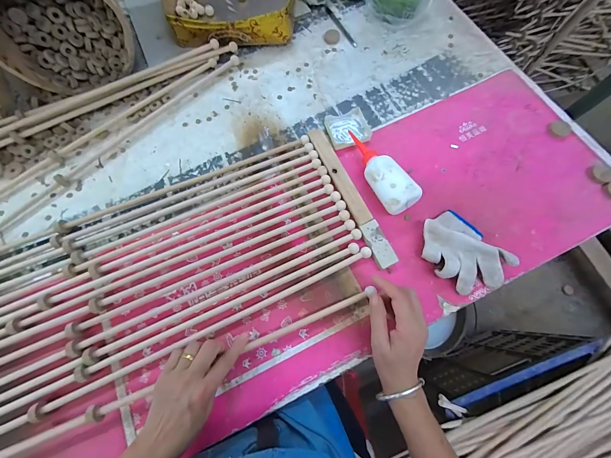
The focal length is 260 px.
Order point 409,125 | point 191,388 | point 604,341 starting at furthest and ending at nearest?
point 604,341 → point 409,125 → point 191,388

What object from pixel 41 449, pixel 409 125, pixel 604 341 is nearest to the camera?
pixel 41 449

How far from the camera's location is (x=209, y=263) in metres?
0.45

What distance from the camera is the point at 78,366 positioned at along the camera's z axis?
1.277ft

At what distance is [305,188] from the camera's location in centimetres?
48.3

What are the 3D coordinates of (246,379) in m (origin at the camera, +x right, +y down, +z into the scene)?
(-0.089, 0.226, 0.393)

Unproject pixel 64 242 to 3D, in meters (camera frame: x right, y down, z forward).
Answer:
(-0.411, 0.023, 0.447)

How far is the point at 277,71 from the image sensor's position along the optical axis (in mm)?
576

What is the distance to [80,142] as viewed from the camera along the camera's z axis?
20.71 inches

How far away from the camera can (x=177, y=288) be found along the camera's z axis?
0.44 metres

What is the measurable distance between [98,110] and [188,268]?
0.42 meters

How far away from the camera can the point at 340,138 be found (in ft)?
1.71

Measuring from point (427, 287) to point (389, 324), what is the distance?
114 millimetres

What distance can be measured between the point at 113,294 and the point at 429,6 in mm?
859

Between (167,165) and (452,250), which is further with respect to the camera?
(167,165)

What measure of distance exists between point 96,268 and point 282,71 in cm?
52.5

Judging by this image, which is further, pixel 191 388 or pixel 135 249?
pixel 135 249

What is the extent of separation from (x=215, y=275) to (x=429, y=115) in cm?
51.3

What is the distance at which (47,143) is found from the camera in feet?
1.73

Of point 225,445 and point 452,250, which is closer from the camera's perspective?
point 225,445

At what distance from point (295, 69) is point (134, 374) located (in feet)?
2.12

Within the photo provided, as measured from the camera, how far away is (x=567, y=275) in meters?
1.03

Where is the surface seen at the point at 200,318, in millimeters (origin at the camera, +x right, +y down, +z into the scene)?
(-167, 143, 419)
